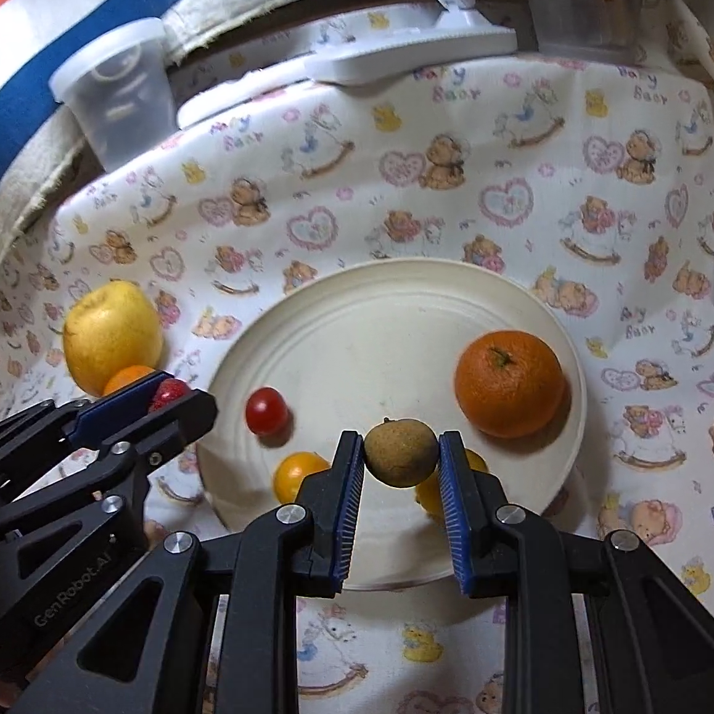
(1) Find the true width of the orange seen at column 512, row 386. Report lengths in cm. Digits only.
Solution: 4.7
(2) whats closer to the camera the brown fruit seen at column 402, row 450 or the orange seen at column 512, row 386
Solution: brown fruit
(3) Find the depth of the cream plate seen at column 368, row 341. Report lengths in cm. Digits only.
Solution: 22.7
